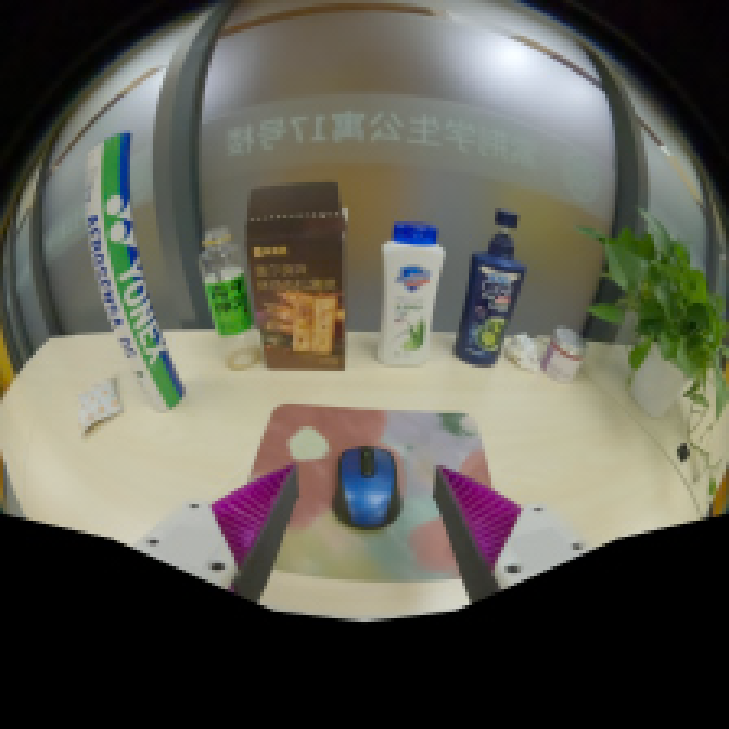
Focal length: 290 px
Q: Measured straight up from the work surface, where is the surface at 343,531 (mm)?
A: 0 millimeters
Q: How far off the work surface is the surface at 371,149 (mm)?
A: 317 millimeters
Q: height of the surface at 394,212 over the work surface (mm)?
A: 195 millimeters
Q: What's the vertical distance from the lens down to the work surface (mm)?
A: 264 millimeters
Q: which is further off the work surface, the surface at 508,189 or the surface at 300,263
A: the surface at 508,189
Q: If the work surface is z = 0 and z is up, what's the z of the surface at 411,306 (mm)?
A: 101 millimeters
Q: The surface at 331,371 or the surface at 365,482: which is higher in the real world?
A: the surface at 365,482
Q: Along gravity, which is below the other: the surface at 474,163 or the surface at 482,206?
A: the surface at 482,206
